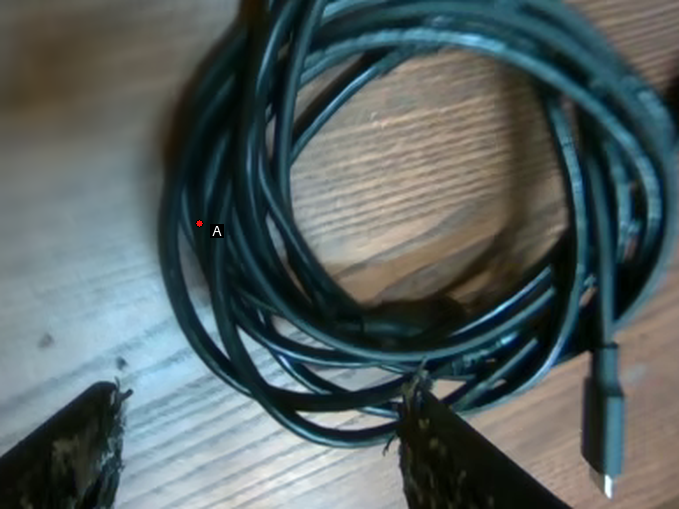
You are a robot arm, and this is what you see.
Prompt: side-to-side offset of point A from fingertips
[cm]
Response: left 1.7

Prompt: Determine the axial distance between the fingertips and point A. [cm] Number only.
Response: 5.4

